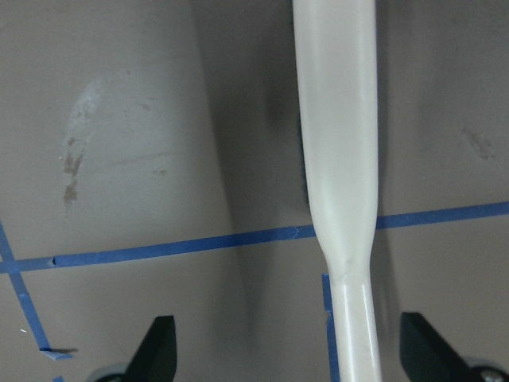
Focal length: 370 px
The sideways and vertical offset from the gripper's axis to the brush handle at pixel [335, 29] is 2.4 cm to the right and 13.1 cm up.
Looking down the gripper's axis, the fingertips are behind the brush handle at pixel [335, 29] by 2.7 cm.
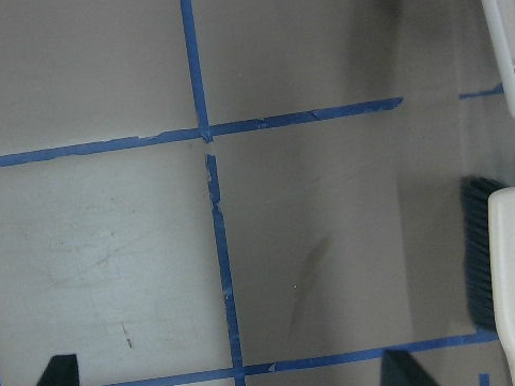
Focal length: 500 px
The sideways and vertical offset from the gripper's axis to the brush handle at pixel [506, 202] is 25.3 cm to the right and 1.7 cm up.
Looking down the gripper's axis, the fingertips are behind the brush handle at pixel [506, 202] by 25.9 cm.
